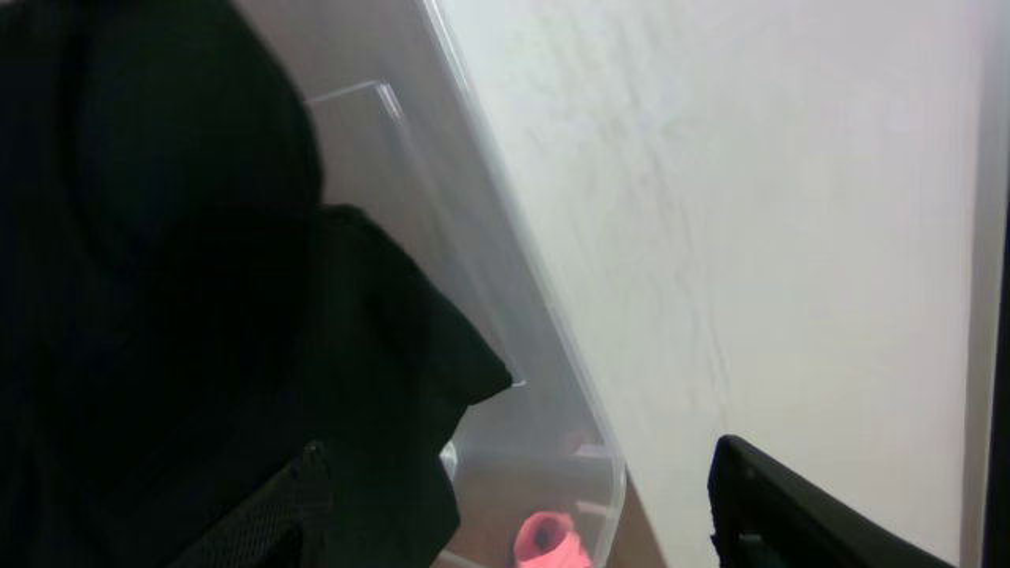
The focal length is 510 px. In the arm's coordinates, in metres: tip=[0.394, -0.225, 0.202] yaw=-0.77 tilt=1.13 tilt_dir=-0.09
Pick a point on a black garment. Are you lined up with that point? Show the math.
Black garment: pixel (229, 330)
Going straight down, the gripper lands at: (104, 411)
Gap right in the image ~ 0.035 m
Gap up in the image ~ 0.030 m
Image right, in the arm's axes = (cos(yaw), sin(yaw)) = (cos(-0.77), sin(-0.77)) = (0.718, -0.696)
Image up, in the arm's axes = (-sin(yaw), cos(yaw)) = (0.696, 0.718)
Move = gap right * image right + gap up * image up = 0.035 * (0.718, -0.696) + 0.030 * (0.696, 0.718) = (0.046, -0.003) m
New position = tip + move = (0.394, -0.225) + (0.046, -0.003) = (0.440, -0.228) m
Distance to move = sqrt(0.046**2 + (-0.003)**2) = 0.046 m
Lined up (within 0.02 m)? 0.046 >= 0.02, so no
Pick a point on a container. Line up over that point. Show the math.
Container: pixel (531, 456)
Going straight down, the gripper lands at: (104, 411)
Gap right in the image ~ 0.246 m
Gap up in the image ~ -0.047 m
Image right, in the arm's axes = (cos(yaw), sin(yaw)) = (cos(-0.77), sin(-0.77)) = (0.718, -0.696)
Image up, in the arm's axes = (-sin(yaw), cos(yaw)) = (0.696, 0.718)
Move = gap right * image right + gap up * image up = 0.246 * (0.718, -0.696) + (-0.047) * (0.696, 0.718) = (0.144, -0.205) m
New position = tip + move = (0.394, -0.225) + (0.144, -0.205) = (0.538, -0.430) m
Distance to move = sqrt(0.144**2 + (-0.205)**2) = 0.251 m
Lined up before moving (within 0.02 m)? 0.251 >= 0.02, so no
